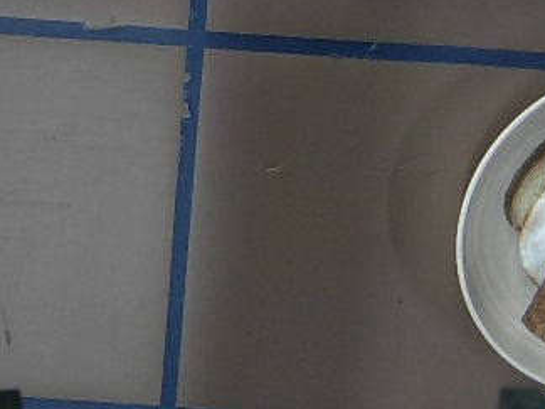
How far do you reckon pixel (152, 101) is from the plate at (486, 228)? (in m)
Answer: 0.208 meters.
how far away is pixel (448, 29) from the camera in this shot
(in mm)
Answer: 446 millimeters.
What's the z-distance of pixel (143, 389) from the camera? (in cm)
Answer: 50.0 centimeters.
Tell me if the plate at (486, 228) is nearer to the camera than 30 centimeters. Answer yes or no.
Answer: No.
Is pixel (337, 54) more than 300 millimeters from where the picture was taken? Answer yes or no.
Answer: Yes.
